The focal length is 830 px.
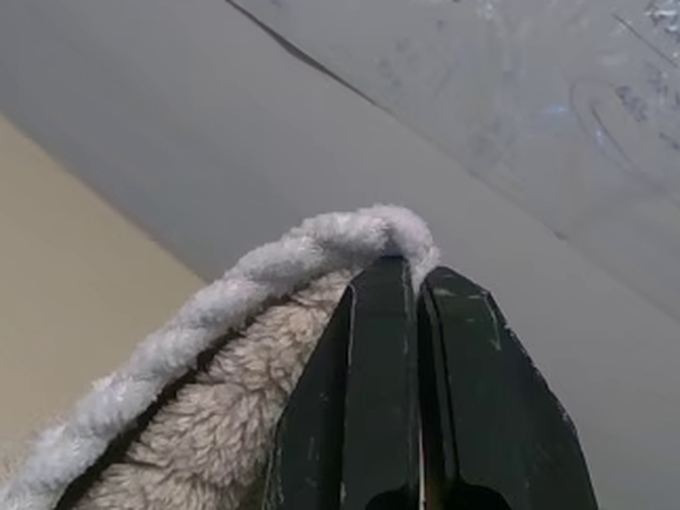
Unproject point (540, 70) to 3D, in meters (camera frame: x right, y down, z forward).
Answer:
(0.283, -0.262, 1.163)

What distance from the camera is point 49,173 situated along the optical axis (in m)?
1.04

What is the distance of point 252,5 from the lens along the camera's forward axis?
1.25m

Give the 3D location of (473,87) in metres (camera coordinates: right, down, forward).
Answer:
(0.192, -0.243, 1.188)

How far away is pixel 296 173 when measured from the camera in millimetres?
1276

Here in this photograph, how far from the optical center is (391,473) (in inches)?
3.26

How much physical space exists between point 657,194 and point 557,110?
180 mm

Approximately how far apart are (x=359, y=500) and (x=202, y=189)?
50.05 inches

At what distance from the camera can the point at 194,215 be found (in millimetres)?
1337

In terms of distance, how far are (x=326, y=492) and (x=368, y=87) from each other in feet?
3.86

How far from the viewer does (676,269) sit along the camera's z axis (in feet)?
3.79

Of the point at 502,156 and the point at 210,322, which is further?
the point at 502,156

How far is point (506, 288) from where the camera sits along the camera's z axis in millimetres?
1218

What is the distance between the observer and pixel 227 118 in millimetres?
1293

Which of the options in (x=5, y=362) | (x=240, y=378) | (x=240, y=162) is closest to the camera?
(x=240, y=378)

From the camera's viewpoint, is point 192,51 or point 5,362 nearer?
point 5,362

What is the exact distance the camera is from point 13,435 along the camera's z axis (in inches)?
23.54

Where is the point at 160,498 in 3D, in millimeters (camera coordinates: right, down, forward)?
(-25, 34, 117)

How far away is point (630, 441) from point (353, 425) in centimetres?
122.0

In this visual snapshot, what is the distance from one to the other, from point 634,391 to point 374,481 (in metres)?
1.20

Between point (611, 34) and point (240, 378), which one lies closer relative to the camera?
point (240, 378)

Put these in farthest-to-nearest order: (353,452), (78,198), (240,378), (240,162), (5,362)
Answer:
(240,162) > (78,198) > (5,362) > (240,378) > (353,452)

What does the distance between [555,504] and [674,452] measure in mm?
1232
